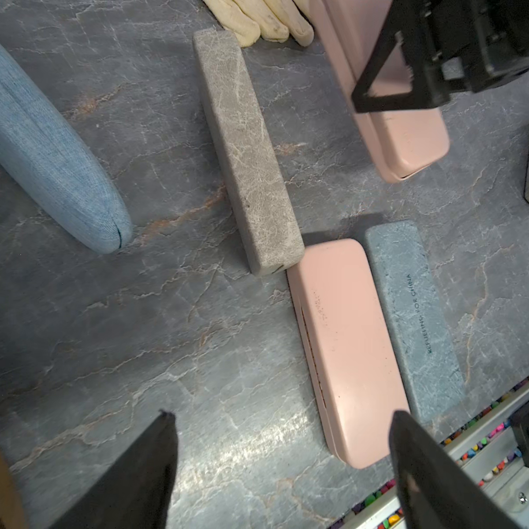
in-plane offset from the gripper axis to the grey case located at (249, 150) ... left: 17mm, up: 60mm
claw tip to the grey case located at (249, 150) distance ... 156mm
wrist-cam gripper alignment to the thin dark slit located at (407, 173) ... right: 102mm, up: 40mm
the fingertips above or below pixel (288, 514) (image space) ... above
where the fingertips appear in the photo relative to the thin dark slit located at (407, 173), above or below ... below
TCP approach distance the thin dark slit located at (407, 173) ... 173mm
